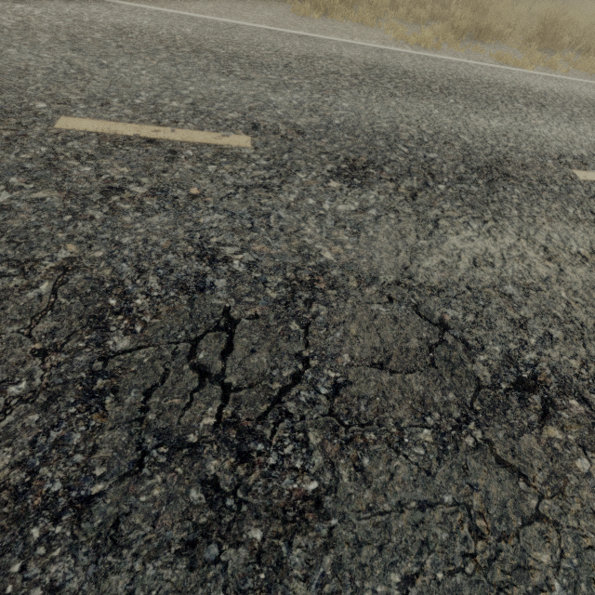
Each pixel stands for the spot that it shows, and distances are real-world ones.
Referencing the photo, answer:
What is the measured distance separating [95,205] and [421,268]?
2.23 m

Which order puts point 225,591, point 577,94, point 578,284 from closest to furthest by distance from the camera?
1. point 225,591
2. point 578,284
3. point 577,94

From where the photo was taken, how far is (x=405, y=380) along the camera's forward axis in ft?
5.35

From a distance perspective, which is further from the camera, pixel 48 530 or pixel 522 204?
pixel 522 204

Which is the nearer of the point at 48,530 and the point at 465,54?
the point at 48,530

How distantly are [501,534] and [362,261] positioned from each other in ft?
5.09

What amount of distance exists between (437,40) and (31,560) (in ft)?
30.5

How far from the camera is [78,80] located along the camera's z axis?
2.75 meters

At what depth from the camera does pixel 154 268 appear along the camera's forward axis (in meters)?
1.75

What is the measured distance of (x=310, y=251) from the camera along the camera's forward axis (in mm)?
2012

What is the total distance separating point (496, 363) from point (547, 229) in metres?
1.60

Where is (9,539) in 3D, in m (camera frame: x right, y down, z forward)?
(-1.04, 0.87, 1.07)

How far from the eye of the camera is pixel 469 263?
2191 mm

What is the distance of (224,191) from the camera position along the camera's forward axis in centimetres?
220

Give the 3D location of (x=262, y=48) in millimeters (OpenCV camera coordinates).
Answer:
(-471, -3357, 4016)

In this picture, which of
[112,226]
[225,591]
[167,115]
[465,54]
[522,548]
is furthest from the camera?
[465,54]

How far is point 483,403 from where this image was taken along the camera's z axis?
1.63 m

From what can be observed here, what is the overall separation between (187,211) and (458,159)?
106 inches

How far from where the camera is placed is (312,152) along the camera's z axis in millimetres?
2660

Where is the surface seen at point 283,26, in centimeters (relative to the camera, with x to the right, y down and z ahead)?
(-26, -488, 536)

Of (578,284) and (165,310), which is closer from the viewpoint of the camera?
(165,310)

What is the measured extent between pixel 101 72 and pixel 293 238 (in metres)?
2.72

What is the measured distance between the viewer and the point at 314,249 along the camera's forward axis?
2025 mm
